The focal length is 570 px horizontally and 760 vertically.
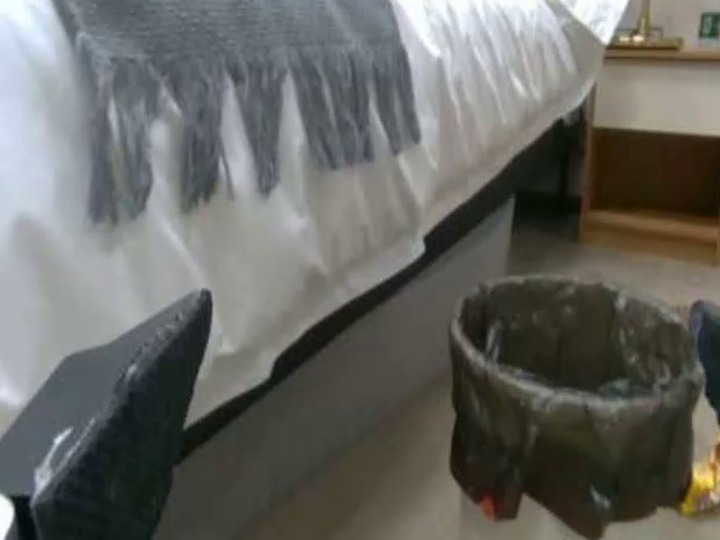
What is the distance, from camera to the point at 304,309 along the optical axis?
0.61m

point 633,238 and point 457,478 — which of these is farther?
point 633,238

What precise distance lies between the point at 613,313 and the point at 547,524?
23.1 centimetres

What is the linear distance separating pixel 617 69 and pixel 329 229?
1.21 m

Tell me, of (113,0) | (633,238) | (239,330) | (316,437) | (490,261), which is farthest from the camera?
(633,238)

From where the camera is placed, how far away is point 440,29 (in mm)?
810

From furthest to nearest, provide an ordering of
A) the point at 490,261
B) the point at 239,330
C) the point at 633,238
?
the point at 633,238, the point at 490,261, the point at 239,330

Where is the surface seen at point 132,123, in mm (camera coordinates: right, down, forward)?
(-161, -78, 405)

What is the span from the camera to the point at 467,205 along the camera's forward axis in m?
1.06

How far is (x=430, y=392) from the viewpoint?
99.9 cm

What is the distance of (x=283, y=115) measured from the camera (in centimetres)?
53.1

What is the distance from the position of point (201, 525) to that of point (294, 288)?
0.26 meters

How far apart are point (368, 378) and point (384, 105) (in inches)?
13.88

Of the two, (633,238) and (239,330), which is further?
(633,238)

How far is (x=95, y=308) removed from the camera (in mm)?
381

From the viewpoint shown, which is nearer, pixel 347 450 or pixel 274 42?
pixel 274 42

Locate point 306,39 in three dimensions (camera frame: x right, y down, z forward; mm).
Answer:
(-52, -169, 560)

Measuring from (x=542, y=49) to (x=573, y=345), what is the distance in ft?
2.30

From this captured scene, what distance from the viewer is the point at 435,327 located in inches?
40.27

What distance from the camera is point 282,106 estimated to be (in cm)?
52.9

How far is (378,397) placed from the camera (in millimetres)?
919

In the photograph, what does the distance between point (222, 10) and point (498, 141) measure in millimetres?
642

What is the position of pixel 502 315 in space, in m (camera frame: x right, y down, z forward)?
(0.167, 0.040, 0.658)
